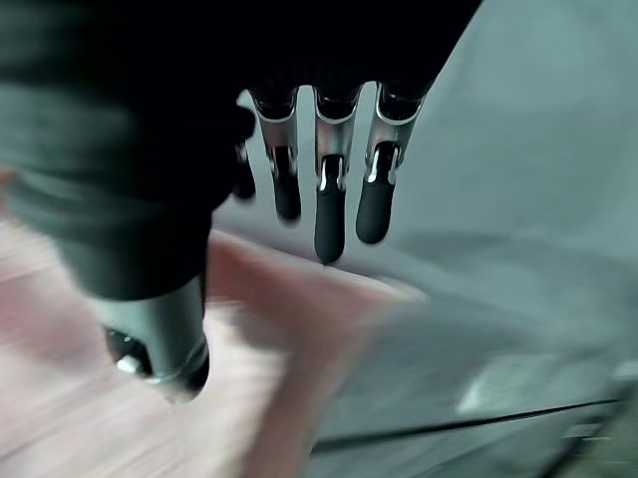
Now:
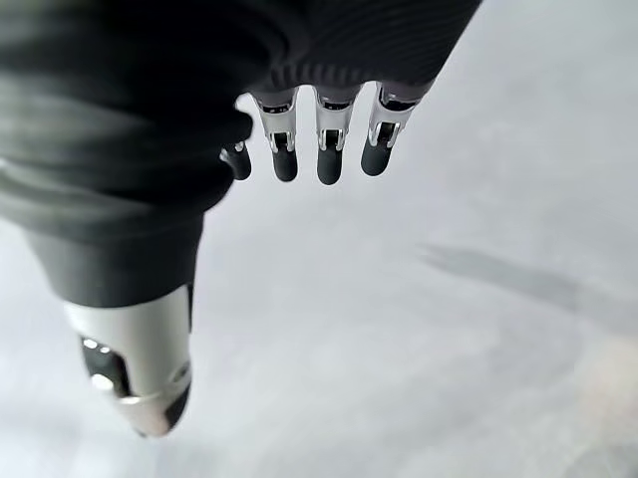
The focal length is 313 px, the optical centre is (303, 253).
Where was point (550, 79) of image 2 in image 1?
out of view
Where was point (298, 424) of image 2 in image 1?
hidden
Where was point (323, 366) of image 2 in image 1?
hidden
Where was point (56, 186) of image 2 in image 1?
on the gripper
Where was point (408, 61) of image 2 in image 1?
on the gripper
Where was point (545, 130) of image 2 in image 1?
out of view
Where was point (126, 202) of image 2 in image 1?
on the gripper
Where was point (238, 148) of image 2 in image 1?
on the gripper
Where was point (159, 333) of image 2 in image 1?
on the gripper
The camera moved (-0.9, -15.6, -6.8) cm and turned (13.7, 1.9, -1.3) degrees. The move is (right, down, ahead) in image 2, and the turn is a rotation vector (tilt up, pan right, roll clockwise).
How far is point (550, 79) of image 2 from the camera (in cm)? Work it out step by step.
Same point in image 1: out of view, so can't triangulate
Estimated depth ≈ 29.9 cm
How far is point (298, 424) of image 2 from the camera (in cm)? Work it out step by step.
Same point in image 1: hidden, so can't triangulate
Estimated depth ≈ 31.9 cm
